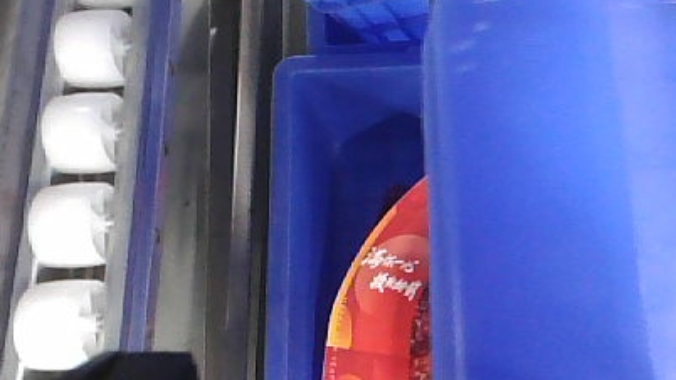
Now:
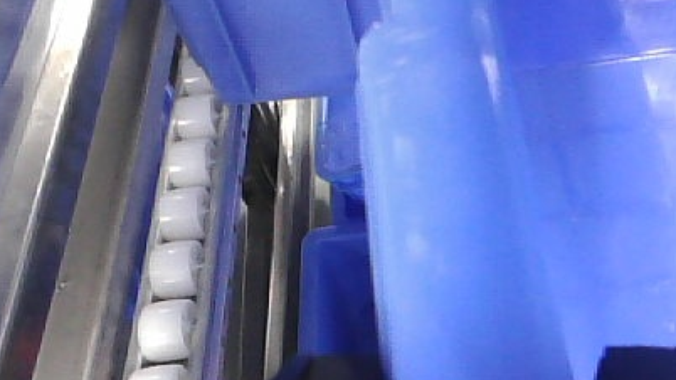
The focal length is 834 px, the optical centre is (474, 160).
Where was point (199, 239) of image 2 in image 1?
[111, 177]
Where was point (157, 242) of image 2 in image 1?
[47, 182]
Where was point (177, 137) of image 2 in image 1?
[72, 1]
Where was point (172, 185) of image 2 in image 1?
[68, 84]
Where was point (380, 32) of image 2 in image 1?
moved
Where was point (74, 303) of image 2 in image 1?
out of view
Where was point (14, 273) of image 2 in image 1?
out of view
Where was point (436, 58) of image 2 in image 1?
moved
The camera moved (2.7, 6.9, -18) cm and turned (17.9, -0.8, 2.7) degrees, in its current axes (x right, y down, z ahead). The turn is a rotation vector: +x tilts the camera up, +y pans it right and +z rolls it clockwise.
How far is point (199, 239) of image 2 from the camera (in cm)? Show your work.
Same point in image 1: (111, 177)
Lens distortion: small
Without the rotation = (111, 177) rotated by (-17.9, 0.8, -2.7) degrees = (111, 466)
Parallax in y = 466 − 239 = 227 px
Pixels from centre = 466 − 160 = 306 px
Depth = (focal length × move down − pixels from centre × move ahead) ÷ parallax = (834 × 6.9 − 306 × (-18)) ÷ 227 = (5754.6 − (-5508)) ÷ 227 = 11262.6 ÷ 227 = 49.6 cm
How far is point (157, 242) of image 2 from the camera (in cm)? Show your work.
Same point in image 1: (47, 182)
Lens distortion: small
Without the rotation = (47, 182) rotated by (-17.9, 0.8, -2.7) degrees = (43, 474)
Parallax in y = 474 − 242 = 232 px
Pixels from centre = 474 − 160 = 314 px
Depth = (focal length × move down − pixels from centre × move ahead) ÷ parallax = (834 × 6.9 − 314 × (-18)) ÷ 232 = (5754.6 − (-5652)) ÷ 232 = 11406.6 ÷ 232 = 49.2 cm
